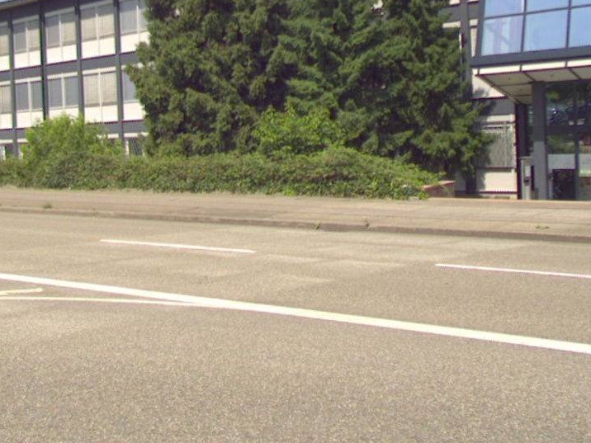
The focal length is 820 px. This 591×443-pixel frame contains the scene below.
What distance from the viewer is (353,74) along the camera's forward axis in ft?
80.4

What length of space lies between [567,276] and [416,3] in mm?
18435

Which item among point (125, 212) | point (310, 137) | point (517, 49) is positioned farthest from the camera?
point (517, 49)

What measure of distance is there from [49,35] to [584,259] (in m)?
40.4

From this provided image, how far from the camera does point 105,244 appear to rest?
1393 cm

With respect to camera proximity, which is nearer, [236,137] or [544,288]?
[544,288]

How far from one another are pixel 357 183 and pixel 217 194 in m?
4.30

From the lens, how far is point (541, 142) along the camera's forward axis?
23546 mm

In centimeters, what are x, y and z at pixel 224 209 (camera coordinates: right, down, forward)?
(-168, -27, 1914)

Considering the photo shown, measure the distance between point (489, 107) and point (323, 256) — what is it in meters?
20.5

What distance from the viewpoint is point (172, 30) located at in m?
28.1

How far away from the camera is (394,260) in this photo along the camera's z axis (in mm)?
11354

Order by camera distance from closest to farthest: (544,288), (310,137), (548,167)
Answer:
1. (544,288)
2. (310,137)
3. (548,167)

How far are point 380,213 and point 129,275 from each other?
26.6 ft

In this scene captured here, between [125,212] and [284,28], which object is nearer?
[125,212]

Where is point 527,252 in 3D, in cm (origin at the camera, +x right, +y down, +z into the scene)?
(333, 41, 1237)

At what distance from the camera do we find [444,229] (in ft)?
47.8

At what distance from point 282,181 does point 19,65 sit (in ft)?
107

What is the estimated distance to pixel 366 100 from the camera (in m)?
25.3

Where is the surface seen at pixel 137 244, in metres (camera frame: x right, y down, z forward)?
(-2.68, 0.37, 13.83)

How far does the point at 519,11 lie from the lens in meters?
25.5

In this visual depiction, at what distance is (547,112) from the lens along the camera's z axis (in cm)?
2336

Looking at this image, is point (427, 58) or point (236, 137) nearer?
point (427, 58)
